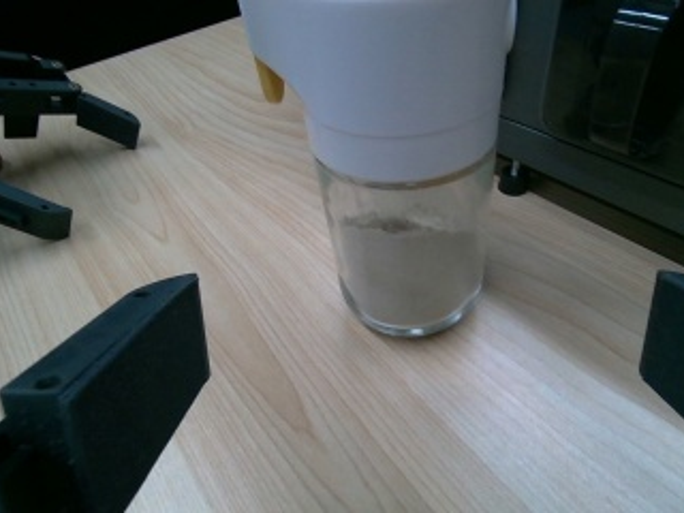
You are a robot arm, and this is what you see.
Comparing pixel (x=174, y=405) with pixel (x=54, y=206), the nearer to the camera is pixel (x=174, y=405).
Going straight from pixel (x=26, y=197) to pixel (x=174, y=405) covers 21.6 cm.
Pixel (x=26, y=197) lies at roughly 24.6 cm from the camera.
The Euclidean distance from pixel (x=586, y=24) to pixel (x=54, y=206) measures 25.8 cm.
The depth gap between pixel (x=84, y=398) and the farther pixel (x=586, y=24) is 10.1 cm.
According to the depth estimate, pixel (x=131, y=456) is 7.0 cm from the camera.
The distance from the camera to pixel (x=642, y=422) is 15.0 cm.
